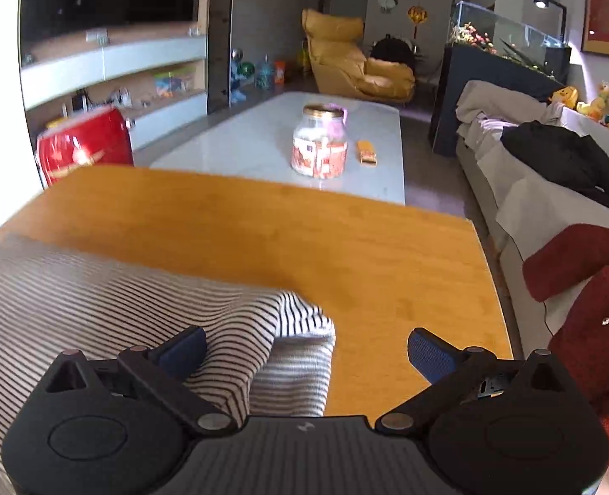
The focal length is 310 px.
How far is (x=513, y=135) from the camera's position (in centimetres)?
104.1

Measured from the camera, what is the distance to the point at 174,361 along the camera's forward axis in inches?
3.65

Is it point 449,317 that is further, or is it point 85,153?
point 85,153

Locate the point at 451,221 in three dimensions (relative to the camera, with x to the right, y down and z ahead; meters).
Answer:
(0.165, -0.031, 0.323)

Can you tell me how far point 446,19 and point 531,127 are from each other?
4793 mm

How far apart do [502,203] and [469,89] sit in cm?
119.6

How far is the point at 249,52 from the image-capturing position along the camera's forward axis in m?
3.267

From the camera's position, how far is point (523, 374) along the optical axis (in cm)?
6.1

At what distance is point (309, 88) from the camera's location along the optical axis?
3.876 m

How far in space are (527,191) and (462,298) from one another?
2.848 feet

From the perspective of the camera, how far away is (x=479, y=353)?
82 mm

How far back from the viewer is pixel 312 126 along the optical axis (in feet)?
1.958

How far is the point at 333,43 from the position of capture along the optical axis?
214.2cm

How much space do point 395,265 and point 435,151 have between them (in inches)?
85.23

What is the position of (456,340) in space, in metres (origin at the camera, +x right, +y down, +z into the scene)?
(0.108, 0.065, 0.196)

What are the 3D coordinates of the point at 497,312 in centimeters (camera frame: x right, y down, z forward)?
(15.9, 5.2, 21.8)

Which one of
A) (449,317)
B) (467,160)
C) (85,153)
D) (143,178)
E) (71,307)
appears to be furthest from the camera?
(467,160)

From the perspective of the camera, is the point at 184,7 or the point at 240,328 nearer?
the point at 240,328

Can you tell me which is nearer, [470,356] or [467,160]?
[470,356]

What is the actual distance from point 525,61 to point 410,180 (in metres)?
1.451

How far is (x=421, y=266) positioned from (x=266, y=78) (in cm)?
396.4

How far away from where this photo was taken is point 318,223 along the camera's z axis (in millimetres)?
297

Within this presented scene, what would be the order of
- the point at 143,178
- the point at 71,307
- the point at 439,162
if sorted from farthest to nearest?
the point at 439,162 > the point at 143,178 > the point at 71,307
